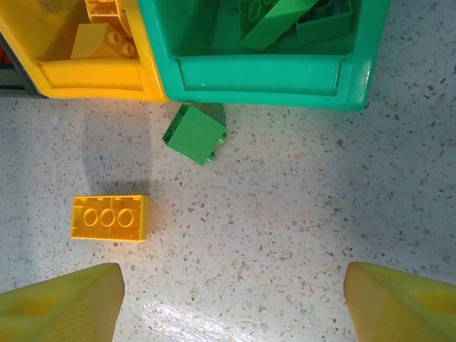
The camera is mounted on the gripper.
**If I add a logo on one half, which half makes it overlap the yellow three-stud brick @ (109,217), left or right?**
left

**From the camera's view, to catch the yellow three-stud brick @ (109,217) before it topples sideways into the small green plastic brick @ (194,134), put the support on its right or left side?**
right

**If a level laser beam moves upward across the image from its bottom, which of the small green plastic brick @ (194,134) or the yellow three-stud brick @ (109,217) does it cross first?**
the yellow three-stud brick

